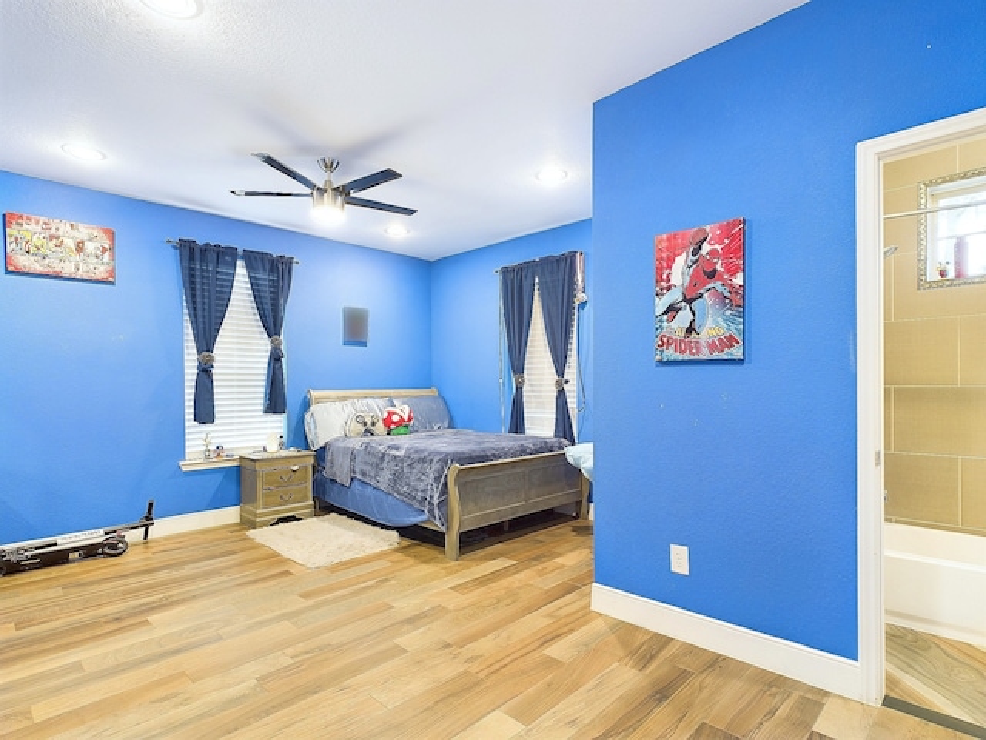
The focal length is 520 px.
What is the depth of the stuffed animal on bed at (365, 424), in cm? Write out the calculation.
Opposite edges: (344, 428), (385, 426)
Physical size ≈ 39.0 cm
Apparent size = √((385 - 344)² + (428 - 426)²) = 41 px
Distance from the camera = focal length · physical size / apparent size = 520 · 39.0 / 41 = 494.6 cm
